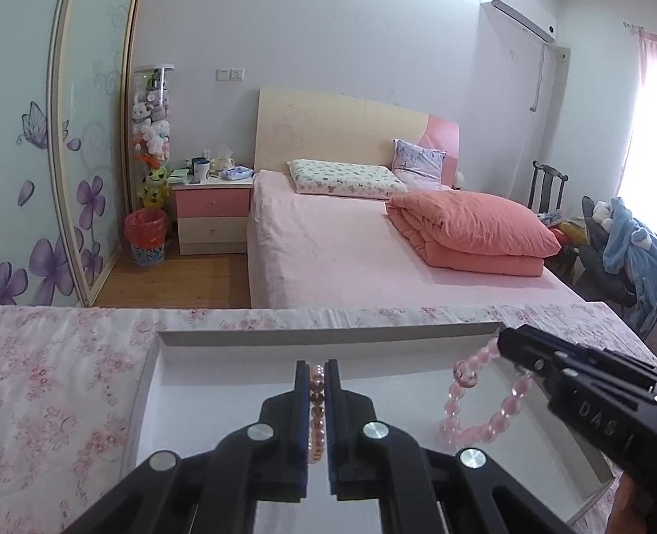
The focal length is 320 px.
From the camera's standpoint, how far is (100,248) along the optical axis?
140.8 cm

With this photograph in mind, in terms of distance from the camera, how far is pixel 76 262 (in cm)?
111.3

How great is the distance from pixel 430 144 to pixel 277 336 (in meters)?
2.254

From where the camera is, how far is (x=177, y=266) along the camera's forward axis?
5.535 feet

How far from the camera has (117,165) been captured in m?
1.580

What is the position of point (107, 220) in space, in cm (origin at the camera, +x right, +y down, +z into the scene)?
(-127.7, -29.9, 149.2)

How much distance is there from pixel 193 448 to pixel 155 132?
1892mm

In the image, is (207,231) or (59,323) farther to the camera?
(207,231)

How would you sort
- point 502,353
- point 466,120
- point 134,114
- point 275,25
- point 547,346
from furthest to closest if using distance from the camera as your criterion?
1. point 466,120
2. point 275,25
3. point 134,114
4. point 502,353
5. point 547,346

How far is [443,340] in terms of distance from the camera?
0.277 meters

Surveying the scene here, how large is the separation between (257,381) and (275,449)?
0.167 metres

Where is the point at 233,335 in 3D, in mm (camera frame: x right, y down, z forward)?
(-72, 52, 227)

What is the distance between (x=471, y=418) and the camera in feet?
0.713

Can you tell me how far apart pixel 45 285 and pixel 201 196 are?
3.265ft

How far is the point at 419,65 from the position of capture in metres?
1.880

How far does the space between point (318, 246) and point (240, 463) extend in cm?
110.0

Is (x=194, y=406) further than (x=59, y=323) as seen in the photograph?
No

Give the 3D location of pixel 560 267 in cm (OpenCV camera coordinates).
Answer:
(184.0, -4.2, 200.5)

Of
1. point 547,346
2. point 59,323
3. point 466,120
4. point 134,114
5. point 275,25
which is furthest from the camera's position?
point 466,120

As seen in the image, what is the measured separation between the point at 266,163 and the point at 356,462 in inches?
79.94

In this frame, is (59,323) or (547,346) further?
(59,323)

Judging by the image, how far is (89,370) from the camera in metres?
0.197

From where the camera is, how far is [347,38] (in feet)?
5.564
